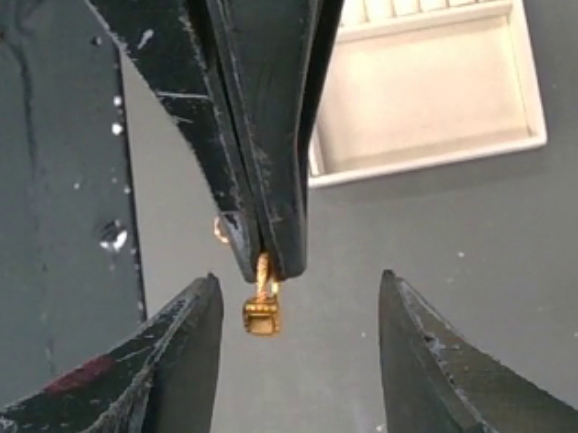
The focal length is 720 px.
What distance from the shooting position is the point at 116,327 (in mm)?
446

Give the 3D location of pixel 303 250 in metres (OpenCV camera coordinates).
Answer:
(0.003, 0.007, 0.155)

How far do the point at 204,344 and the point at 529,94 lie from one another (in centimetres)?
30.8

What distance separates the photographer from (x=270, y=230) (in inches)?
5.81

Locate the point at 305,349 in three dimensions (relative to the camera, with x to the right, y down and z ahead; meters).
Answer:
(0.010, 0.078, 0.427)

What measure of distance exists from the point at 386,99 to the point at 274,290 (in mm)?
276

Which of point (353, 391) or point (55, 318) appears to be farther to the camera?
point (55, 318)

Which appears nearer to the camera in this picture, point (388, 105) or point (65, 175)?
point (388, 105)

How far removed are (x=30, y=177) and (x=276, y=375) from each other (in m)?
0.196

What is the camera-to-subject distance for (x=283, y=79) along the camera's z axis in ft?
0.404

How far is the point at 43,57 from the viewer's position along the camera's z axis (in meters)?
0.453

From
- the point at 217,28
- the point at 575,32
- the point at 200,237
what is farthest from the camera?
the point at 200,237

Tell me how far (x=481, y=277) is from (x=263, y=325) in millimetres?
284

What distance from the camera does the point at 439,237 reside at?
0.412m

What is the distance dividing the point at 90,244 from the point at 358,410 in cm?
19.1

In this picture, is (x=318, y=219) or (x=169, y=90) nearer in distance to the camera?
(x=169, y=90)

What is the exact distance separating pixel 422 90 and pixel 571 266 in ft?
0.426

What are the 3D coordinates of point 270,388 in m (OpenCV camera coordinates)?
(-0.011, 0.102, 0.431)

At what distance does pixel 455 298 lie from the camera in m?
0.410

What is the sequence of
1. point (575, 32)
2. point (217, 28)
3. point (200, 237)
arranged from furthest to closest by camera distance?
1. point (200, 237)
2. point (575, 32)
3. point (217, 28)

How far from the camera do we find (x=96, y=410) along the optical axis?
8.2cm

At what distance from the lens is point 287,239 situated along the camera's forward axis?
0.492ft

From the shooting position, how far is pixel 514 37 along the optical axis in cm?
38.8
